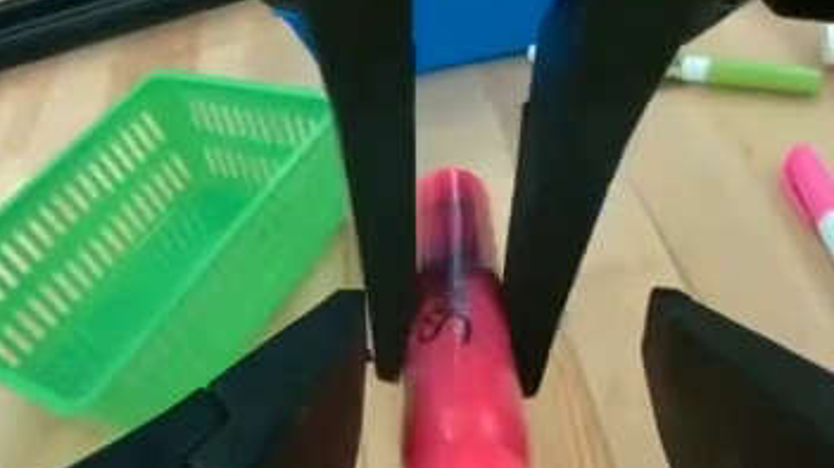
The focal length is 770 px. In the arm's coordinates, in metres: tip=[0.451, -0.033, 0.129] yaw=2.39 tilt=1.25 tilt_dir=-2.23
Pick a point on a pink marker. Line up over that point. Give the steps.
Pink marker: pixel (811, 188)
Spot straight below the gripper: (510, 329)
Error right in the picture ≈ 0.094 m
Error up in the picture ≈ 0.143 m
Picture right, in the arm's axes = (cos(yaw), sin(yaw)) = (cos(2.39), sin(2.39)) = (-0.731, 0.683)
Picture up, in the arm's axes = (-sin(yaw), cos(yaw)) = (-0.683, -0.731)
Move = error right × picture right + error up × picture up = 0.094 × (-0.731, 0.683) + 0.143 × (-0.683, -0.731) = (-0.166, -0.040) m
Target = tip + move = (0.451, -0.033) + (-0.166, -0.040) = (0.285, -0.073) m
Distance to move = √((-0.166)² + (-0.040)²) = 0.171 m
Already lined up (within 0.02 m)? 0.171 ≥ 0.02, so no
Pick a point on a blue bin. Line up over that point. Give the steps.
Blue bin: pixel (478, 1)
Spot straight below the gripper: (510, 329)
Error right in the picture ≈ -0.014 m
Error up in the picture ≈ 0.274 m
Picture right, in the arm's axes = (cos(yaw), sin(yaw)) = (cos(2.39), sin(2.39)) = (-0.731, 0.683)
Picture up, in the arm's axes = (-sin(yaw), cos(yaw)) = (-0.683, -0.731)
Move = error right × picture right + error up × picture up = -0.014 × (-0.731, 0.683) + 0.274 × (-0.683, -0.731) = (-0.177, -0.210) m
Target = tip + move = (0.451, -0.033) + (-0.177, -0.210) = (0.274, -0.243) m
Distance to move = √((-0.177)² + (-0.210)²) = 0.275 m
Already lined up (within 0.02 m)? 0.275 ≥ 0.02, so no
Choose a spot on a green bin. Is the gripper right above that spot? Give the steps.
Green bin: pixel (110, 291)
Spot straight below the gripper: (510, 329)
Error right in the picture ≈ -0.193 m
Error up in the picture ≈ 0.161 m
Picture right, in the arm's axes = (cos(yaw), sin(yaw)) = (cos(2.39), sin(2.39)) = (-0.731, 0.683)
Picture up, in the arm's axes = (-sin(yaw), cos(yaw)) = (-0.683, -0.731)
Move = error right × picture right + error up × picture up = -0.193 × (-0.731, 0.683) + 0.161 × (-0.683, -0.731) = (0.031, -0.250) m
Target = tip + move = (0.451, -0.033) + (0.031, -0.250) = (0.482, -0.283) m
Distance to move = √(0.031² + (-0.250)²) = 0.252 m
Lined up (within 0.02 m)? 0.252 ≥ 0.02, so no
